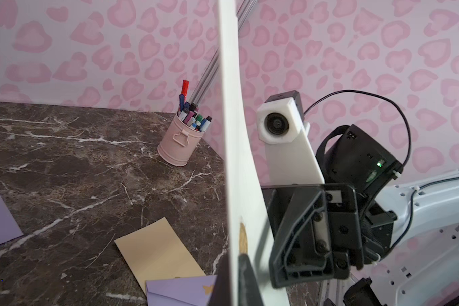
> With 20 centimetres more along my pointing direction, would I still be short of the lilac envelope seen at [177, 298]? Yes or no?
no
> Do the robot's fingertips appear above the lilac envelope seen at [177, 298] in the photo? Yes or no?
yes
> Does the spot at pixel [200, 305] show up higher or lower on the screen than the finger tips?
lower
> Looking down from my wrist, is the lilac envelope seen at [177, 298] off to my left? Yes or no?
yes
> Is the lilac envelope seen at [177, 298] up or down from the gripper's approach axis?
down
